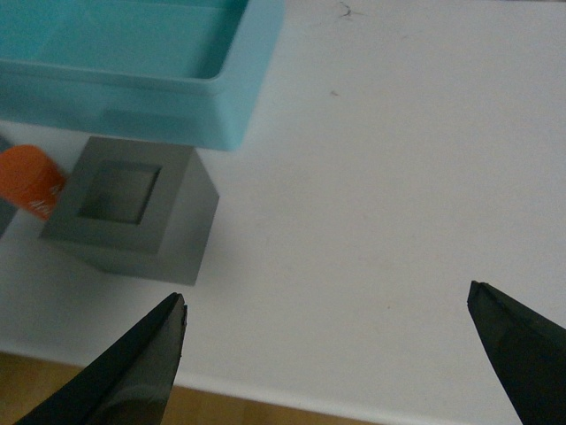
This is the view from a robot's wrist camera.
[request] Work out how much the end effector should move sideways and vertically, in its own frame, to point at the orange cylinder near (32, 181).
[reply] It's 20.3 centimetres left and 4.1 centimetres down in the gripper's frame.
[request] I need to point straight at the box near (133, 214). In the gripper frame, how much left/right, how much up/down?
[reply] To center the box near (133, 214) on the tool axis, the gripper moves 12.0 centimetres left and 5.9 centimetres down.
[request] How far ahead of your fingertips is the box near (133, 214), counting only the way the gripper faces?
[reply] 14.9 centimetres in the pointing direction.
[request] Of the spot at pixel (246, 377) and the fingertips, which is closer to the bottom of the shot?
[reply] The spot at pixel (246, 377) is nearer the bottom of the shot than the fingertips.
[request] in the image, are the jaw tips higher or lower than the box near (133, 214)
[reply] The jaw tips are lower in the image.
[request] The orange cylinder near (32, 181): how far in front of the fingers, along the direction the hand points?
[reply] Looks like 17.1 centimetres.
